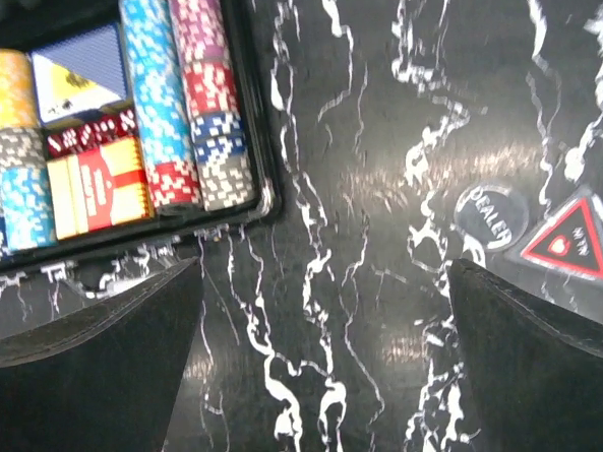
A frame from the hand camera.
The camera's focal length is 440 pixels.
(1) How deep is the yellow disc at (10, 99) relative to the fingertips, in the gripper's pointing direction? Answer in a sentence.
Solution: Only counting the approach direction, the yellow disc at (10, 99) is forward of the fingertip plane by 232 mm.
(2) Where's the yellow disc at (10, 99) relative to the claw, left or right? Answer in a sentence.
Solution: Relative to the gripper, the yellow disc at (10, 99) is on the left.
